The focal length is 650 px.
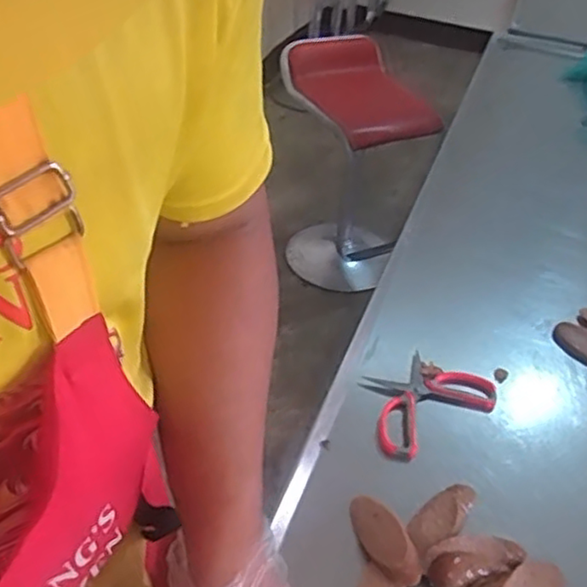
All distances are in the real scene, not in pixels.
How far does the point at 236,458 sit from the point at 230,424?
0.079 ft

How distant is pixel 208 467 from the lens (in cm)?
45.8

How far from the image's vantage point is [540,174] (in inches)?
54.05

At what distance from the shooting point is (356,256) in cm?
207.1

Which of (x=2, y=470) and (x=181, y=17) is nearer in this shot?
(x=181, y=17)

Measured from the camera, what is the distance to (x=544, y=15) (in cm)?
165.1

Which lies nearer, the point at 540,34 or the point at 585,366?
the point at 585,366

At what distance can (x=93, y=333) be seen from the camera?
1.036 feet

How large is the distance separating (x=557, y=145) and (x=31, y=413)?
130.6cm

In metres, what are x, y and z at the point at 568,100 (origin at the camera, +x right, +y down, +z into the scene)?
(0.626, -0.439, 1.431)

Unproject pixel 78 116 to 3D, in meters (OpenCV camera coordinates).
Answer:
(-0.083, -0.069, 0.259)

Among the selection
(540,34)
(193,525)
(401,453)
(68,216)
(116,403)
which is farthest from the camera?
(540,34)

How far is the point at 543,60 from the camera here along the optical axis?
1.536 meters

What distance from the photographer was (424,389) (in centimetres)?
72.1

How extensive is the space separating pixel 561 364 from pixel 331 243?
129.0cm

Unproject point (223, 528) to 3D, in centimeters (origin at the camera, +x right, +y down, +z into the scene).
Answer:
(-4.6, 15.7, 44.0)

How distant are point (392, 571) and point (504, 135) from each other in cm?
120.4

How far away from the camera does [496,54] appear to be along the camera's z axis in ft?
5.464

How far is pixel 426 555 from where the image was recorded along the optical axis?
55.1 cm

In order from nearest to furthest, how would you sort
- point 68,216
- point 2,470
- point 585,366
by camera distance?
point 68,216, point 2,470, point 585,366

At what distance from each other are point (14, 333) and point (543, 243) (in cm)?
119.5

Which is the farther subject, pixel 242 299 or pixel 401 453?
pixel 401 453

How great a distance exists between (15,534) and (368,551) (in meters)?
0.318
